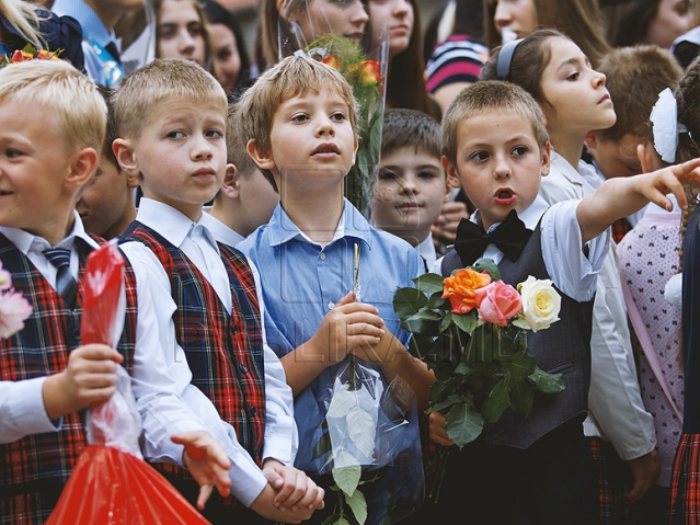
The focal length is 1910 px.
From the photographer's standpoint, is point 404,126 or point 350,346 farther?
point 404,126

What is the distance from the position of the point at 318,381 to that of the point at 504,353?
2.21 ft

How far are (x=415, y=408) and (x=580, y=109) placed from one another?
204cm

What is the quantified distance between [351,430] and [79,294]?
49.9 inches

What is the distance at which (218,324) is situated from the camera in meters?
5.59

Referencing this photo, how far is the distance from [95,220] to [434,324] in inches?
60.0

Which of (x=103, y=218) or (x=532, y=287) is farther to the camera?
(x=103, y=218)

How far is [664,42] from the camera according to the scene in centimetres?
1148

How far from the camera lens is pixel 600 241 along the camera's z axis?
6.20 meters

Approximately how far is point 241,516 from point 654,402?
2.47 metres

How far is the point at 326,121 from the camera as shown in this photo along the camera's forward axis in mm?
6449

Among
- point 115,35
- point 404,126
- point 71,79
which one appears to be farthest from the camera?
point 115,35

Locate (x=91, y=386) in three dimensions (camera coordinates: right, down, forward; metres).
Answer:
(-0.60, 0.29, 4.44)

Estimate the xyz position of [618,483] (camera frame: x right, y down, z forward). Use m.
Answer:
(1.04, 0.86, 7.41)

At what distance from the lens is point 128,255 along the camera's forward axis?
17.7ft

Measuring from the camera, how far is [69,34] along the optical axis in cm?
795

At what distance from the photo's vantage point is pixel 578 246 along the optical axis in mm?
6090

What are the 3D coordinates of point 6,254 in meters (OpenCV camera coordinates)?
(-0.88, -0.02, 4.89)

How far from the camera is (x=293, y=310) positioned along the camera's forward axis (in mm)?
6391

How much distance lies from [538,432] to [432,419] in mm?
504

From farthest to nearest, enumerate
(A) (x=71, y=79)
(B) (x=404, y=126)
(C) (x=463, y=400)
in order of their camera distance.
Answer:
1. (B) (x=404, y=126)
2. (C) (x=463, y=400)
3. (A) (x=71, y=79)

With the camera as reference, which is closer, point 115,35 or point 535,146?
point 535,146

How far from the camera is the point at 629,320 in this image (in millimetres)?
7871
